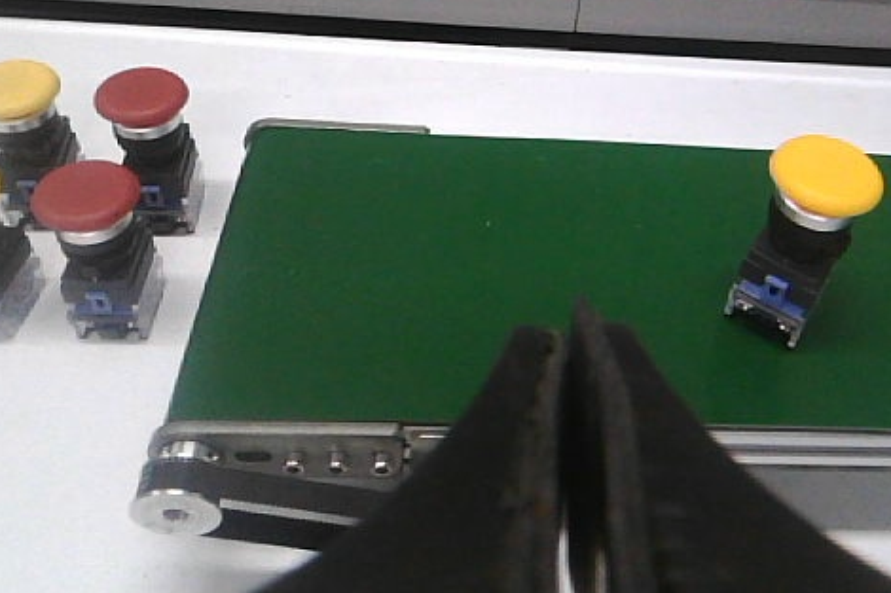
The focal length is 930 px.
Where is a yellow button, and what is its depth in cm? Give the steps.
Position in the image: (819, 171)
Edges: (772, 176), (882, 176)
Span in the image = 882 - 772 = 110 px
Physical span ~ 3.8 cm
Depth = focal length * physical span / span in the image = 930 * 3.8 / 110 = 32.1 cm
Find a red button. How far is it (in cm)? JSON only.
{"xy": [137, 99], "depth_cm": 41.1}
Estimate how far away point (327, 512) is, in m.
0.304
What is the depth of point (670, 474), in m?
0.077
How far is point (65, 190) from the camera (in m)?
0.367
